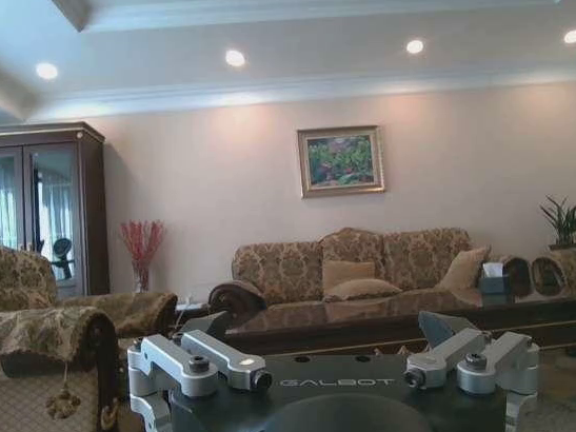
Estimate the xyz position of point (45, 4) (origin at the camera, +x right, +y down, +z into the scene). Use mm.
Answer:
(-1538, -1342, 2695)

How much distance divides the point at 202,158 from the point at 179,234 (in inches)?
29.00

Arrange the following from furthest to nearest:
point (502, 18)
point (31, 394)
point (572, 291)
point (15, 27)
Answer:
point (502, 18), point (15, 27), point (572, 291), point (31, 394)

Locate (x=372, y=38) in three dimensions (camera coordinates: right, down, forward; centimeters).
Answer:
(69.1, -145.3, 339.4)

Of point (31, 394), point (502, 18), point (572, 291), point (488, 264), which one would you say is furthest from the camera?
point (502, 18)

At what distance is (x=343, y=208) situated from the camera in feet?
12.709

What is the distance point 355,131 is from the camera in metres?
3.954

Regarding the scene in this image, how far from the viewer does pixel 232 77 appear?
3883 mm

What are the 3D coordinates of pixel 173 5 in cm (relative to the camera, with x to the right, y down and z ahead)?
(-81.1, -148.7, 297.7)

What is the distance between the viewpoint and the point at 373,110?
4007mm

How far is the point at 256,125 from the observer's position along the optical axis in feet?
13.014

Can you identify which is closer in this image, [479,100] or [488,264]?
[488,264]

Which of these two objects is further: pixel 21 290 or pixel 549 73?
pixel 549 73

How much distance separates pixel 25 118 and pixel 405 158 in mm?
3578

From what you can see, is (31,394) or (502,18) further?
(502,18)

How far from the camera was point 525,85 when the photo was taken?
4.068m

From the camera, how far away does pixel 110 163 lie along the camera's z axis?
3889 millimetres

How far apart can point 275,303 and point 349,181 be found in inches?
53.09

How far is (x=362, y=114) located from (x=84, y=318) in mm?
3246

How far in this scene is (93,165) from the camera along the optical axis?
364.9cm

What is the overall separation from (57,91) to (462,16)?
11.687ft

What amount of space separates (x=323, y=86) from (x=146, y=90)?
5.480ft

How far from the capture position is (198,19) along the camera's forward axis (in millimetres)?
2990
